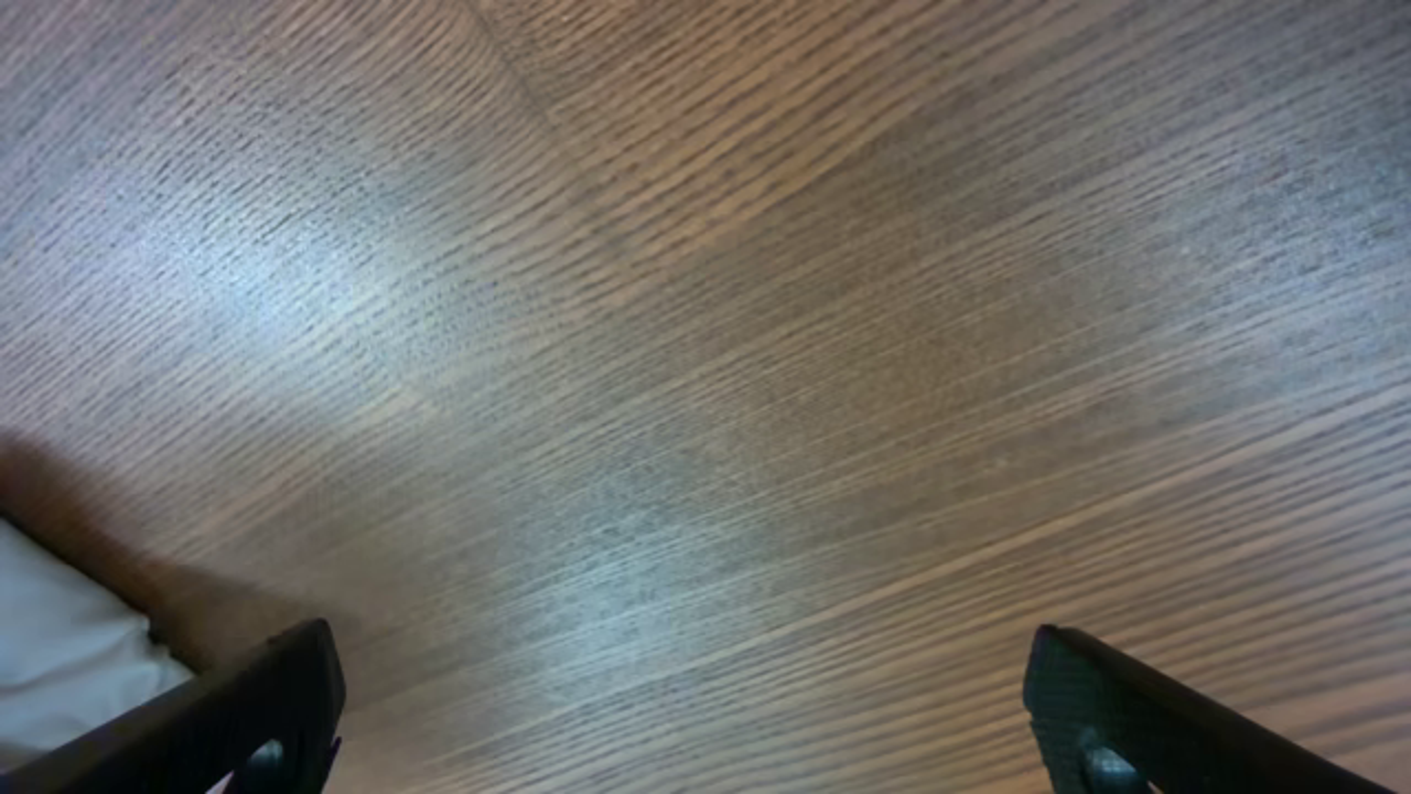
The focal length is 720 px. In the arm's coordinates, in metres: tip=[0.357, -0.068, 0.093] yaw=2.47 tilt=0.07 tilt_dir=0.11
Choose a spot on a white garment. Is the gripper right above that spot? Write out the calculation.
White garment: at (84, 669)
Spot straight below the gripper: (722, 347)
Error right in the picture ≈ -0.221 m
Error up in the picture ≈ -0.126 m
Picture right, in the arm's axes = (cos(yaw), sin(yaw)) = (cos(2.47), sin(2.47)) = (-0.783, 0.622)
Picture up, in the arm's axes = (-sin(yaw), cos(yaw)) = (-0.622, -0.783)
Move = error right × picture right + error up × picture up = -0.221 × (-0.783, 0.622) + (-0.126) × (-0.622, -0.783) = (0.251, -0.039) m
New position = tip + move = (0.357, -0.068) + (0.251, -0.039) = (0.608, -0.107) m
Length of the move = √(0.251² + (-0.039)²) = 0.254 m
Lined up (within 0.02 m)? 0.254 ≥ 0.02, so no
